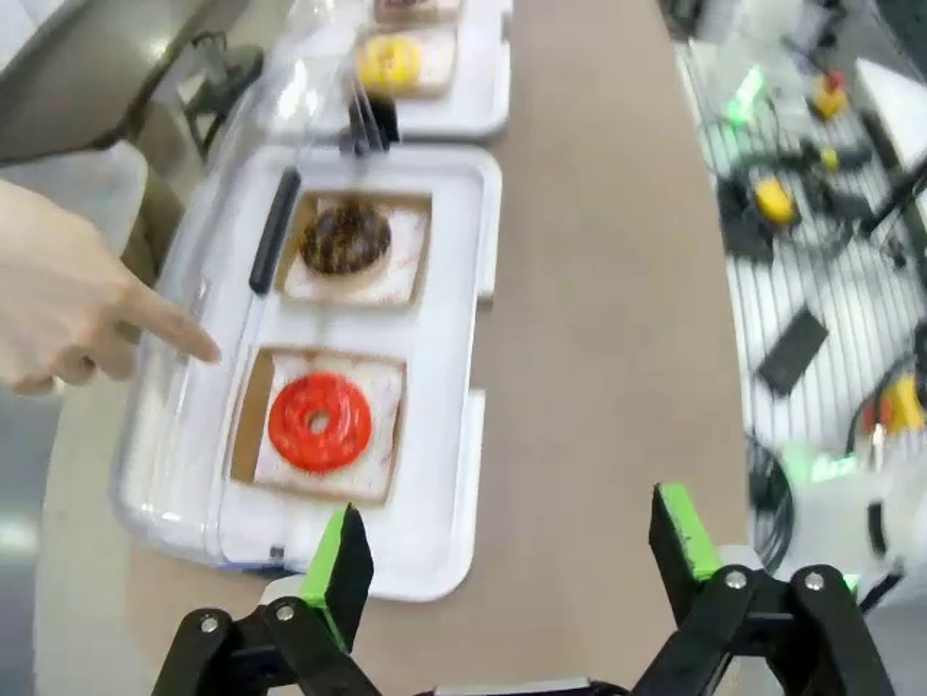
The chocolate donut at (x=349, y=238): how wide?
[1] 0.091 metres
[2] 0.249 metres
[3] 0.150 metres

1

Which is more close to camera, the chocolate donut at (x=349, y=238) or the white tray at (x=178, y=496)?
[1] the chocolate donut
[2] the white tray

2

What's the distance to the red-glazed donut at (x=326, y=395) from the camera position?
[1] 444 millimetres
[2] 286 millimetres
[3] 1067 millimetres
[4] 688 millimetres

1

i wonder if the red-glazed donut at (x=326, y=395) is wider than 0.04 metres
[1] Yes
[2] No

1

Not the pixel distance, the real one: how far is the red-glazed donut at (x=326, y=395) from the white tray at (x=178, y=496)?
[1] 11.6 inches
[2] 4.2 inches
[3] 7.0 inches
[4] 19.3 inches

3

